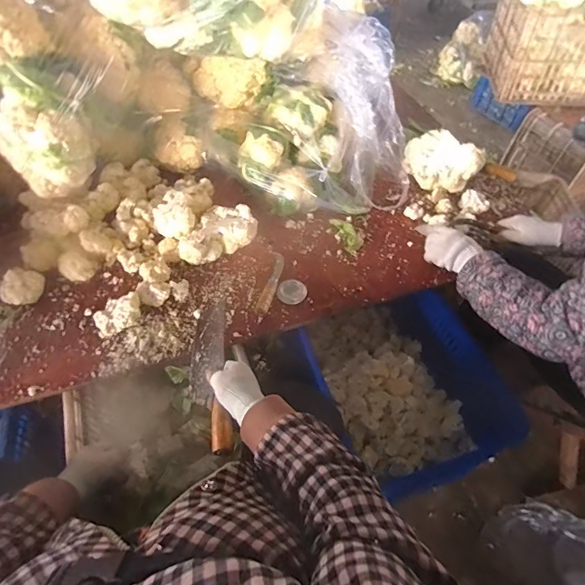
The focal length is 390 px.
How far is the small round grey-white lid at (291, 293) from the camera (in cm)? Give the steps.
Opposite edges: (276, 292), (307, 292)
Physical size ≈ 6.7 cm
Size in pixels = 307 - 276 = 31 px
Depth = focal length * physical size / size in pixels = 390 * 6.7 / 31 = 84.3 cm
